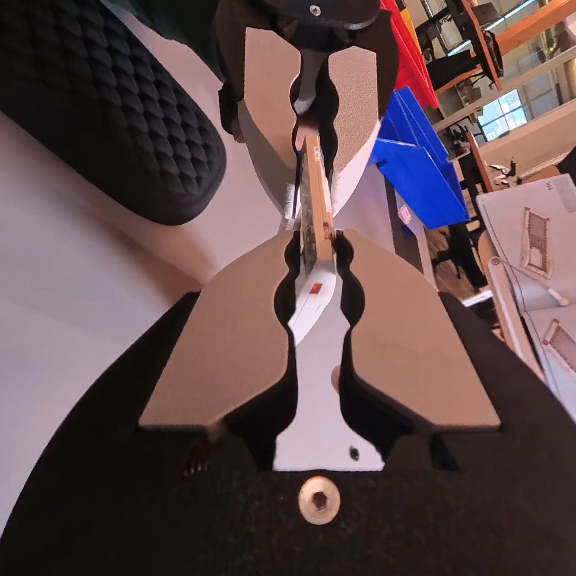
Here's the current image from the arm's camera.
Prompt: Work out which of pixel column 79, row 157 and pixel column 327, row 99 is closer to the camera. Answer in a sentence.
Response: Pixel column 327, row 99 is the nearer one.

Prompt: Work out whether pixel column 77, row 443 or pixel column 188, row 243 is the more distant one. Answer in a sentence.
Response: Pixel column 188, row 243 is further.

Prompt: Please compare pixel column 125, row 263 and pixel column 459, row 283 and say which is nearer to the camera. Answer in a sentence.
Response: Pixel column 125, row 263 is closer.

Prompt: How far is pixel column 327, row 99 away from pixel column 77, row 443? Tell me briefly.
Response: Somewhere around 16.5 cm.

